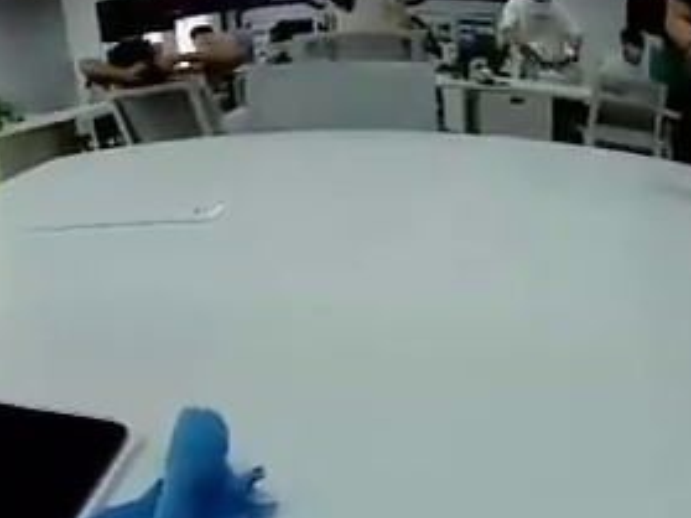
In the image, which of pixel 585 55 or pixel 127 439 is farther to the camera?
pixel 585 55

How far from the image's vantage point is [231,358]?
33.0 centimetres

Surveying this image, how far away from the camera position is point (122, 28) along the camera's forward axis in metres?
3.25

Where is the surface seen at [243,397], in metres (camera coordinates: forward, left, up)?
(0.290, 0.058, -0.080)

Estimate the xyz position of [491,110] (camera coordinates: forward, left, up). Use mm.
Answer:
(2612, -782, 798)

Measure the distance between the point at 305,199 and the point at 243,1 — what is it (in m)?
2.41

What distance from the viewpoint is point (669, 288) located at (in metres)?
0.42

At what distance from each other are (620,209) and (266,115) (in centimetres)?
87.1

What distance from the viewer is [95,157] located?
119.9cm

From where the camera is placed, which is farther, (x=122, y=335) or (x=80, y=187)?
(x=80, y=187)

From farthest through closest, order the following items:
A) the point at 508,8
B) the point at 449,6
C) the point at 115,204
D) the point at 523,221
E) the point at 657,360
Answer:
the point at 449,6 → the point at 508,8 → the point at 115,204 → the point at 523,221 → the point at 657,360

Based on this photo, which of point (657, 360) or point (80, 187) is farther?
point (80, 187)

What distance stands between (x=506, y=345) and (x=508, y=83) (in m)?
2.63

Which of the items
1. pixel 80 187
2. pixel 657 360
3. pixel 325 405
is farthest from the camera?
pixel 80 187

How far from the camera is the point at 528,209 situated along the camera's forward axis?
624 mm

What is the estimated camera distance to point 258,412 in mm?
277

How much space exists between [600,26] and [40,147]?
4598mm

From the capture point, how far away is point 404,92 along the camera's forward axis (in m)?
1.17

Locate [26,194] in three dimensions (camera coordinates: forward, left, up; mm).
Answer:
(901, 623, 157)

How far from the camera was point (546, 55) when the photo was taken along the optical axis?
3.11m

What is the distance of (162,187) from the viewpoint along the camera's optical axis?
791mm

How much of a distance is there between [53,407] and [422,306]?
27.2 centimetres

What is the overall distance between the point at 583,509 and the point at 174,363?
0.860 ft
